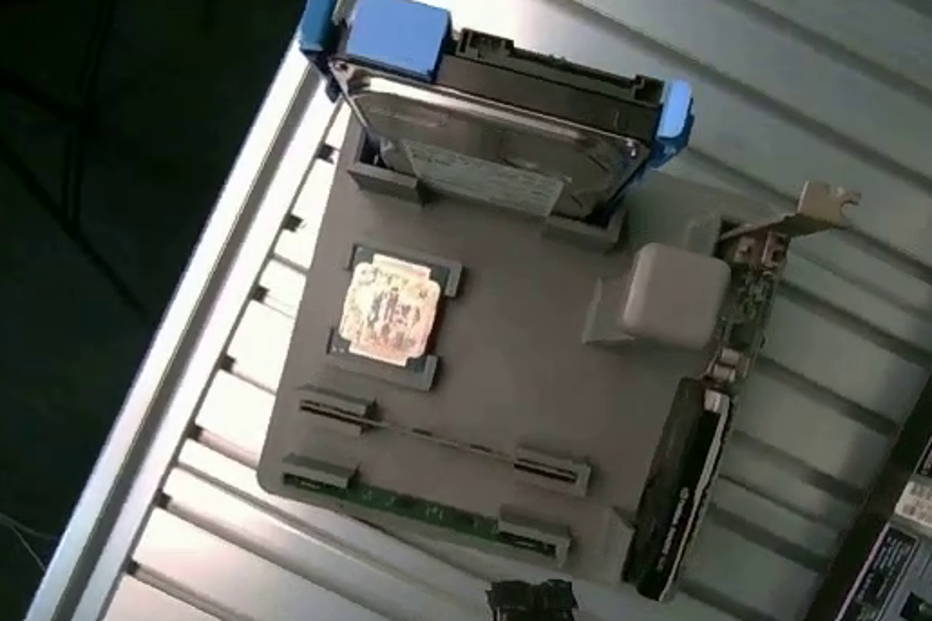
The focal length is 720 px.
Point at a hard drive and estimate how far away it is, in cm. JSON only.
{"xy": [498, 124], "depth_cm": 21.4}
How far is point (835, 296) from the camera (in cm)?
36.4
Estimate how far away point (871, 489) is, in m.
0.353
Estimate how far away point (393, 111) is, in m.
0.228
